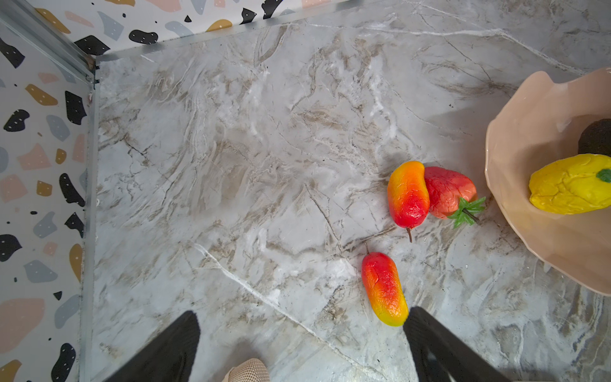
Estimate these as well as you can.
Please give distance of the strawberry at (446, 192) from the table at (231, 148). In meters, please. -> About 0.297 meters.
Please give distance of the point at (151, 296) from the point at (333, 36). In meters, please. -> About 0.466 meters.
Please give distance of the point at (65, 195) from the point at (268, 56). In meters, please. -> About 0.392 meters.
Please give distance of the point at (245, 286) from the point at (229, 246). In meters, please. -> About 0.055 meters.
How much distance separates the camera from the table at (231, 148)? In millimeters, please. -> About 329 millimeters.
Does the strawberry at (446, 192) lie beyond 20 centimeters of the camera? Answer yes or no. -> Yes.
